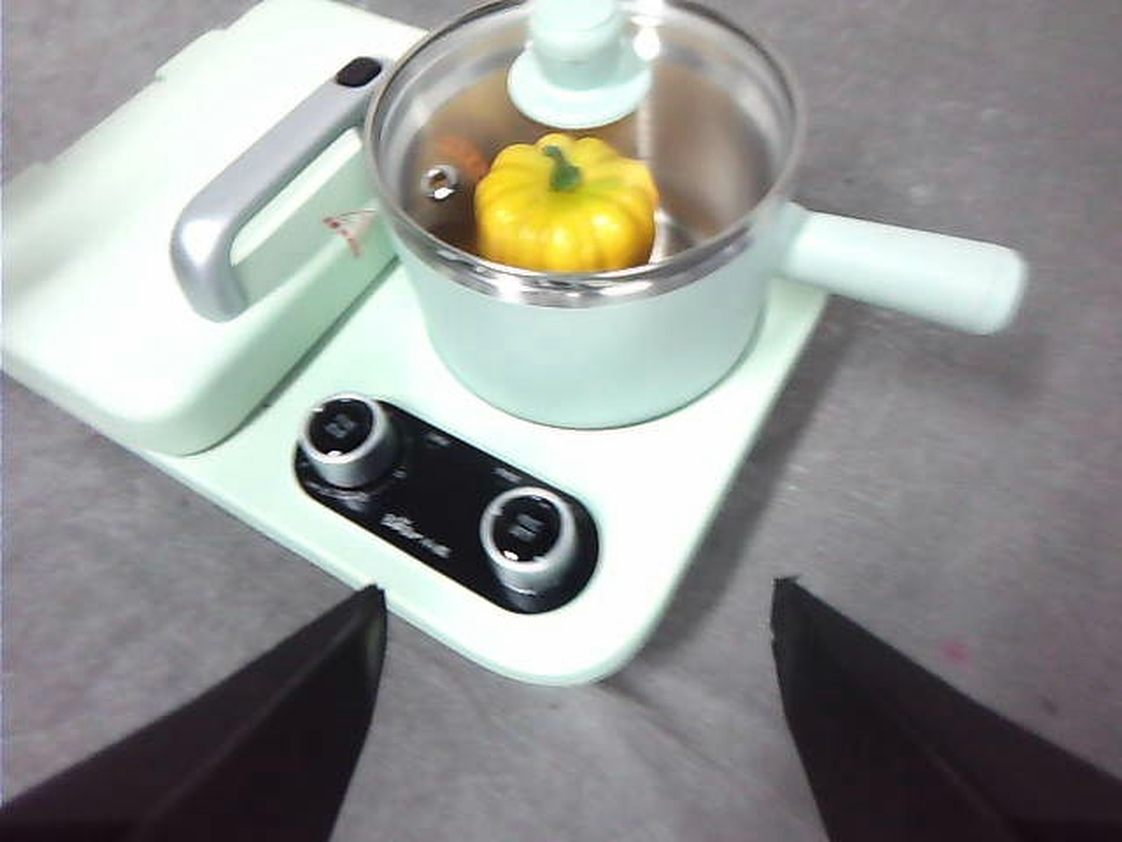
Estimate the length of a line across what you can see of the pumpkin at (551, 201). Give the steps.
Actual span ≈ 7.7 cm
Edge pixels: (473, 196), (657, 208)
Span in the image = √((657 - 473)² + (208 - 196)²) = 184 px
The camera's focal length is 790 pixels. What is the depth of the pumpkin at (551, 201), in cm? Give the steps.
Distance = focal length × actual span / span in the image = 790 × 7.7 / 184 = 33.1 cm
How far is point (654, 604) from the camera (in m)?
0.285
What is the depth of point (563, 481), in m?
0.313
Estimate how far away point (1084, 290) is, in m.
0.419
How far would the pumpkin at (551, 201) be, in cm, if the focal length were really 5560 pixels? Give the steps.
Distance = focal length × actual span / span in the image = 5560 × 7.7 / 184 = 232.7 cm
